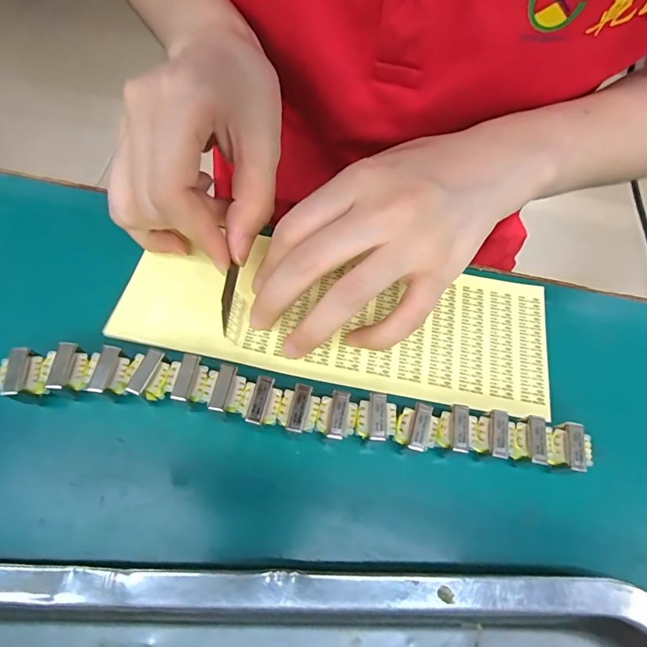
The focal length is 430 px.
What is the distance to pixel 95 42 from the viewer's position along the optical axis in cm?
161.3

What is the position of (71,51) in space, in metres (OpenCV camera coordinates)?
(-0.916, -0.989, 1.568)

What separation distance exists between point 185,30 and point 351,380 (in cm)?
20.5

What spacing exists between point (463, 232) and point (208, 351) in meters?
0.13

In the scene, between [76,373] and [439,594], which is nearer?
[439,594]

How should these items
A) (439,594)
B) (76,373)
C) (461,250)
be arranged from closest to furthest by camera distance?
(439,594), (76,373), (461,250)

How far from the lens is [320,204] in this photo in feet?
0.62

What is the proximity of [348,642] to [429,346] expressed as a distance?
0.429 feet

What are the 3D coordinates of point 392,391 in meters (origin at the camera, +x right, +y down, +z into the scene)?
(0.034, 0.033, 0.210)

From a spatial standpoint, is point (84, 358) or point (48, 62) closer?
point (84, 358)

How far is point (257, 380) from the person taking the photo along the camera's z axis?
0.615 ft

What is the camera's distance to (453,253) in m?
0.20

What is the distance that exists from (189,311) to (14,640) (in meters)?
0.14

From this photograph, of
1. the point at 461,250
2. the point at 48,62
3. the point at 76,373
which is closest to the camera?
the point at 76,373

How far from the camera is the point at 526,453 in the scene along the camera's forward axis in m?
0.18

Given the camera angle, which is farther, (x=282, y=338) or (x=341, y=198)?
(x=282, y=338)

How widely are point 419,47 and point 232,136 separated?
0.359 ft

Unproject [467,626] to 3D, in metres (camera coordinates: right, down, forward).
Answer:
(0.057, 0.119, 0.170)

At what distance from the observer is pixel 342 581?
158 millimetres

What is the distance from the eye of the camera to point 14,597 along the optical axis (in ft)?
0.49

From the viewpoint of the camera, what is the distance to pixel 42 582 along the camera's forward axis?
15.2 cm

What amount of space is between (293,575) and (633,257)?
140.7cm

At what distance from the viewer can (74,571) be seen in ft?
0.50
